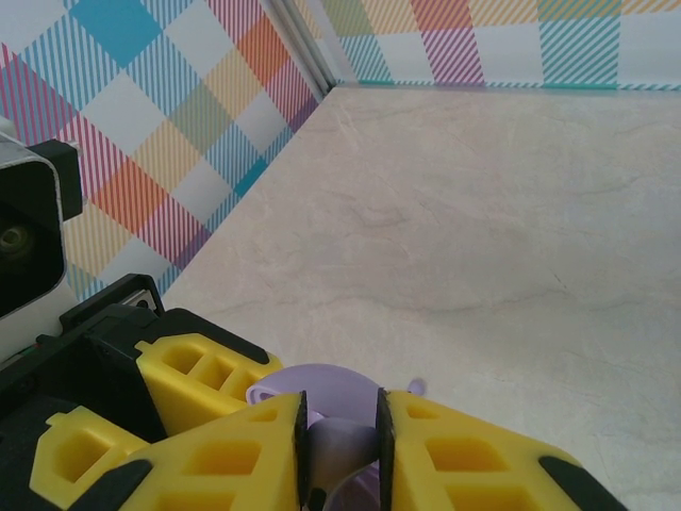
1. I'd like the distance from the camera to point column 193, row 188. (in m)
0.726 m
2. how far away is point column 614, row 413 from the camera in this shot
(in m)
0.323 m
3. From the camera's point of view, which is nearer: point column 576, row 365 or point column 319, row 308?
Point column 576, row 365
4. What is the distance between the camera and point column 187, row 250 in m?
0.753 m
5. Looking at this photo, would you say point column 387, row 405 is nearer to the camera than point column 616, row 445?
Yep
